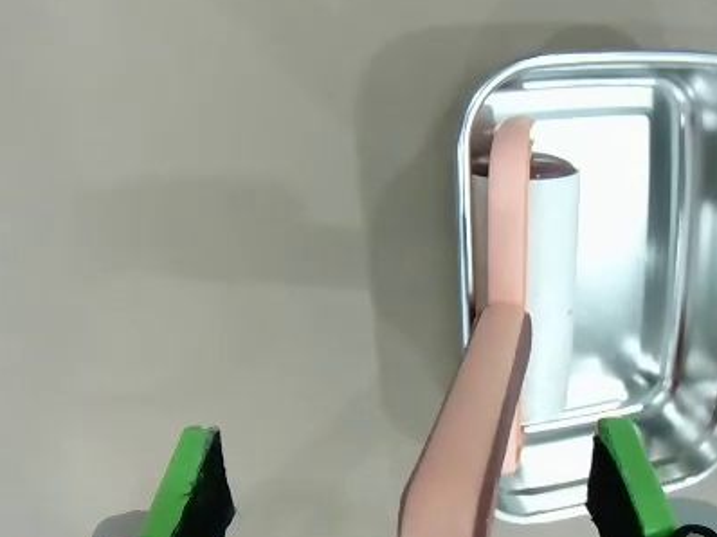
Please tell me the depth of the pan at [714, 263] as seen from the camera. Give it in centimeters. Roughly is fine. 26 centimeters
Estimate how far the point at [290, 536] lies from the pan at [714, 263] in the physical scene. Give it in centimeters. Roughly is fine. 24 centimeters
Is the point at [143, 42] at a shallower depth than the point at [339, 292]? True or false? True
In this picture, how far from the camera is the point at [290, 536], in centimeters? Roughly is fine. 31 centimeters
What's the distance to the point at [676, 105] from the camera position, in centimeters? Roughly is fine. 25 centimeters
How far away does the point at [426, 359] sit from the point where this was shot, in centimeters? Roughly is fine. 28 centimeters
